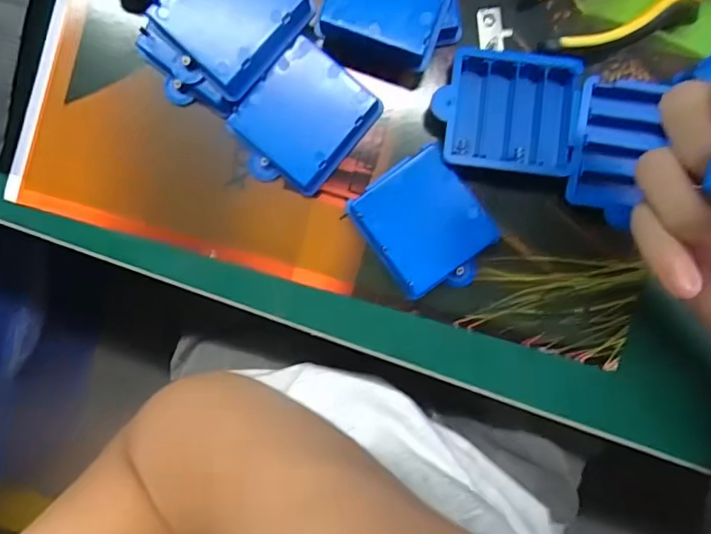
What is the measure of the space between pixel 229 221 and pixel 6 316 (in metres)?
0.682

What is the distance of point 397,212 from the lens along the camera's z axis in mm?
297

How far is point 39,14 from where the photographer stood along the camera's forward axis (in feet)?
0.971

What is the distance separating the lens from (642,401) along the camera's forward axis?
12.16 inches

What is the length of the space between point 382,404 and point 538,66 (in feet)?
0.845

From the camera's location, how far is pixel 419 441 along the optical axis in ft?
1.295

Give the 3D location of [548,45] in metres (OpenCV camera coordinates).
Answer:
(0.106, -0.122, 0.289)

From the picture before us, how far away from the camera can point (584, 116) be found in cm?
28.9

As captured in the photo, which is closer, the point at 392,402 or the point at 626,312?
the point at 626,312

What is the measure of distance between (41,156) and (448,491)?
330 millimetres

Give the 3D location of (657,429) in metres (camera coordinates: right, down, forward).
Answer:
(0.178, 0.096, 0.309)

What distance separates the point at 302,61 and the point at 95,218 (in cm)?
15.2

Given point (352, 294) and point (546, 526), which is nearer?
point (352, 294)

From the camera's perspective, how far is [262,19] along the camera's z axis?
27.2 centimetres

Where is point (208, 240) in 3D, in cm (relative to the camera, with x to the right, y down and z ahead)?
(-8.8, -1.6, 31.3)

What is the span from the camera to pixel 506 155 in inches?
11.52

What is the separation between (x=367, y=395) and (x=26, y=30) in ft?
1.054

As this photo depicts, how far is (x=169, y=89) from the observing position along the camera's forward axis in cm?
30.2

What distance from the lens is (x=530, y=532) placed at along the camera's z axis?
0.399 meters

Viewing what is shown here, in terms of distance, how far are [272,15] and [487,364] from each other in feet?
0.750

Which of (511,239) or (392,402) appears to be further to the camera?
(392,402)
